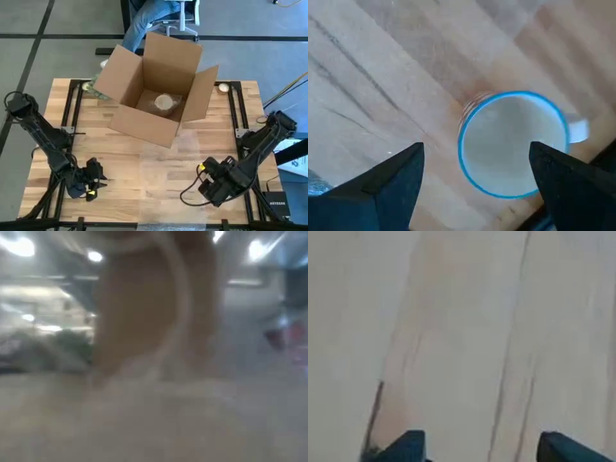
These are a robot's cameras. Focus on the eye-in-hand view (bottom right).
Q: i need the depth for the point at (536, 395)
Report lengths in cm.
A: 18.6 centimetres
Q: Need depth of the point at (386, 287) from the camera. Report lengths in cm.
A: 18.0 centimetres
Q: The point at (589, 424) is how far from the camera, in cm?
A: 18.9 centimetres
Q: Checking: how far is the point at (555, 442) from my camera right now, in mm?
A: 96 millimetres
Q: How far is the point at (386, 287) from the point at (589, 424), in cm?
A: 9.6 centimetres
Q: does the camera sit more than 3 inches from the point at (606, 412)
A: yes
